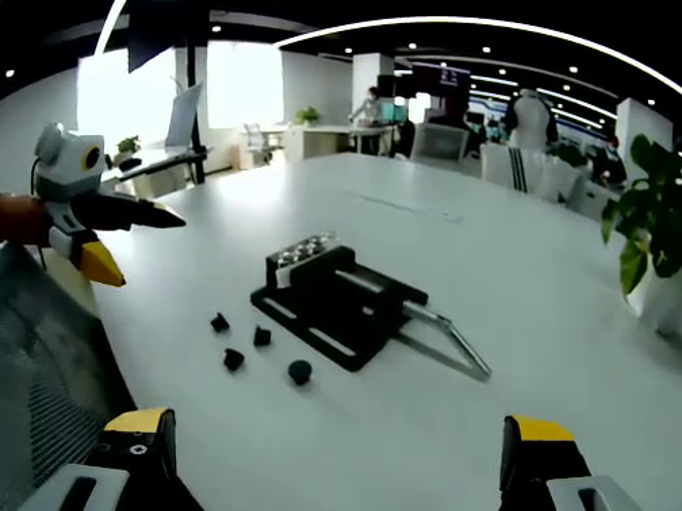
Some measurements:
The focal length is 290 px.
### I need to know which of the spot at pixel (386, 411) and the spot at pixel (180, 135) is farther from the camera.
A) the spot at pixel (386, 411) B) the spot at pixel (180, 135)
B

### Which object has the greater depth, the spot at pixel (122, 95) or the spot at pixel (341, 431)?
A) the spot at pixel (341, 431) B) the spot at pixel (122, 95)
B

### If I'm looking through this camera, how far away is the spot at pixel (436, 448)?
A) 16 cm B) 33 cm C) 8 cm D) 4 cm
A

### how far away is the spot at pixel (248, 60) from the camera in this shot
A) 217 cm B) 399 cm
B

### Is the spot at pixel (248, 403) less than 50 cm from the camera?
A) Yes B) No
A

